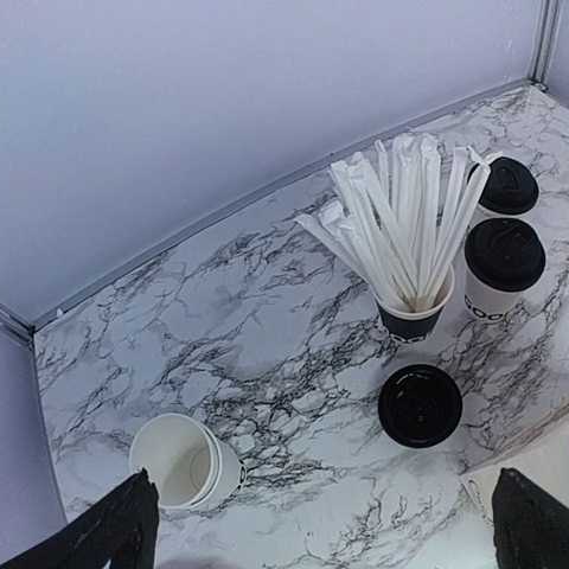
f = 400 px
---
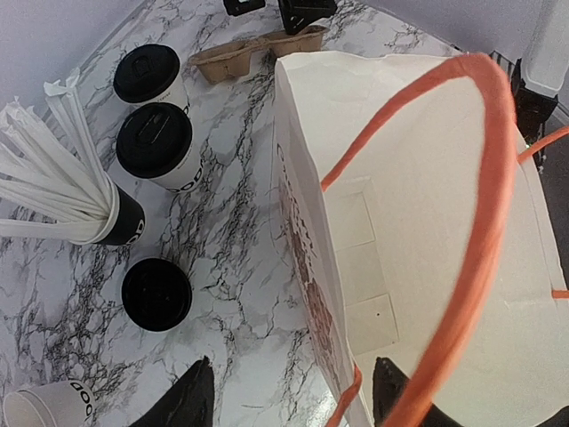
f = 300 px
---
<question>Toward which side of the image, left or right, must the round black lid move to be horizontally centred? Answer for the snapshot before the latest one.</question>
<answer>left</answer>
